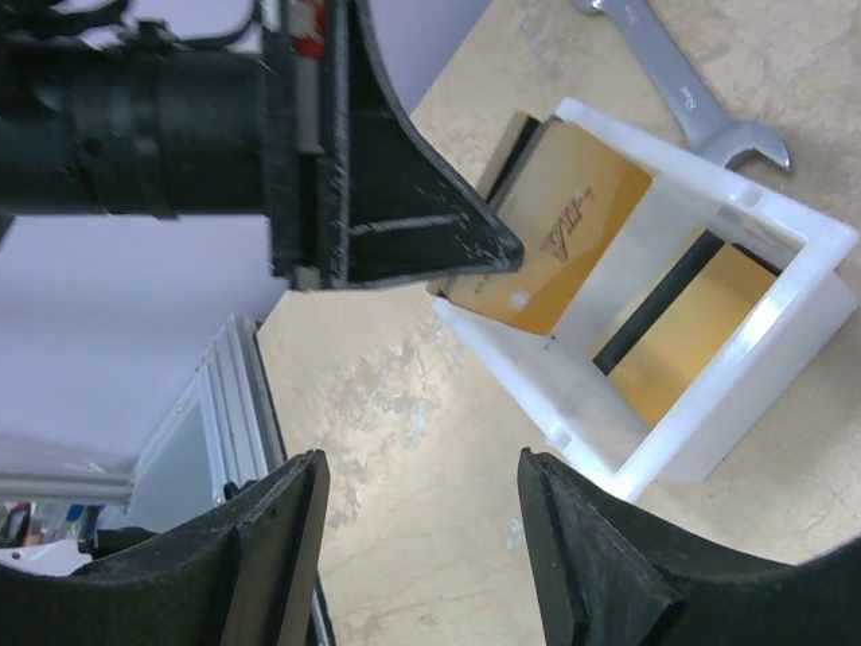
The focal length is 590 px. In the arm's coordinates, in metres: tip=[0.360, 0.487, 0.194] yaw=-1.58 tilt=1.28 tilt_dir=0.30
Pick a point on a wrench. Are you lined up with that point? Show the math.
Wrench: at (724, 137)
Where the gripper would land if it went straight down: (671, 474)
Gap right in the picture ≈ 0.041 m
Gap up in the picture ≈ 0.161 m
Picture right, in the arm's axes = (cos(yaw), sin(yaw)) = (cos(-1.58), sin(-1.58)) = (-0.009, -1.000)
Picture up, in the arm's axes = (-sin(yaw), cos(yaw)) = (1.000, -0.009)
Move = gap right × picture right + gap up × picture up = 0.041 × (-0.009, -1.000) + 0.161 × (1.000, -0.009) = (0.161, -0.042) m
Target = tip + move = (0.360, 0.487) + (0.161, -0.042) = (0.521, 0.445) m
Length of the move = √(0.161² + (-0.042)²) = 0.166 m
Lined up (within 0.02 m)? 0.166 ≥ 0.02, so no
